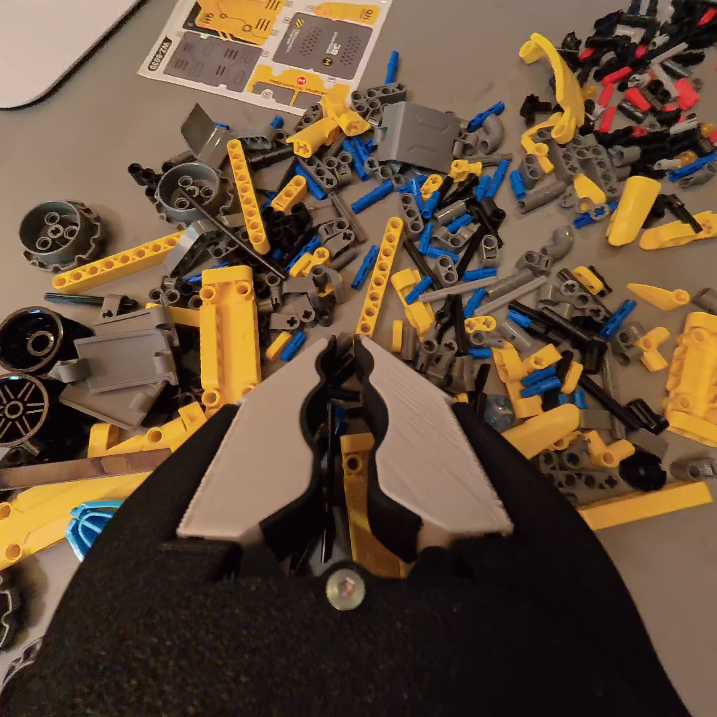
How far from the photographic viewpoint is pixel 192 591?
52 mm

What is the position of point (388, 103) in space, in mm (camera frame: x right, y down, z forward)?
(16, -139, 193)

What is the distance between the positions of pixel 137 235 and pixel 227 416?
0.145 meters

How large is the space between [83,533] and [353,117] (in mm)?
221

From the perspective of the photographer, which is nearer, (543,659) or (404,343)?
(543,659)

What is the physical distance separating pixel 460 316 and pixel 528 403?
0.158 feet

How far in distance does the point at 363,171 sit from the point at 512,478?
16.8cm

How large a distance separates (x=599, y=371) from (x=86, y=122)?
30.3 centimetres

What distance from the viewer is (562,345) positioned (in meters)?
0.162

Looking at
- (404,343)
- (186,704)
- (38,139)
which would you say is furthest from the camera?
(38,139)

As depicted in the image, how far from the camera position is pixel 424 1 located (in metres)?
0.222

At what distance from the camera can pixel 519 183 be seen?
181mm

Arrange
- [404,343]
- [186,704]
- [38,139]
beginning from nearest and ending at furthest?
[186,704]
[404,343]
[38,139]

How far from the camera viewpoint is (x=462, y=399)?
0.487 feet

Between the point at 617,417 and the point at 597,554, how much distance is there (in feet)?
0.363

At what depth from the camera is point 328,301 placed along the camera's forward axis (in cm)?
16.5

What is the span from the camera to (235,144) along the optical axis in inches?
7.21

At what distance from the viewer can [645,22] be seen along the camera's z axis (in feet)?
0.674

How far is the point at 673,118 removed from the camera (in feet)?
0.619

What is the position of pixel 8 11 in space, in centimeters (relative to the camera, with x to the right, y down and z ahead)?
(-21.8, -21.5, 21.5)

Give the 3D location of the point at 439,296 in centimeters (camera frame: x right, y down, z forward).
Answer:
(3.9, -2.9, 16.4)

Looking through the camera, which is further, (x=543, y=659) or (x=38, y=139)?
(x=38, y=139)
